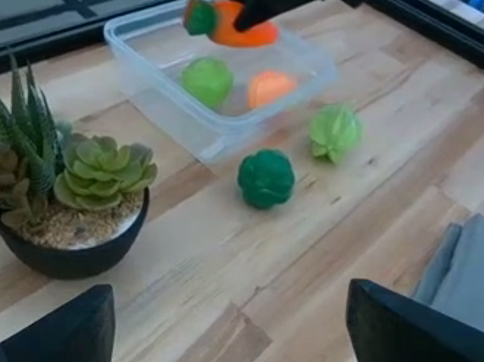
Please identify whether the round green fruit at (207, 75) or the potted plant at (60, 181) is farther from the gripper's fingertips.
the round green fruit
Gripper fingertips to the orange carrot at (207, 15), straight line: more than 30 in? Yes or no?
no
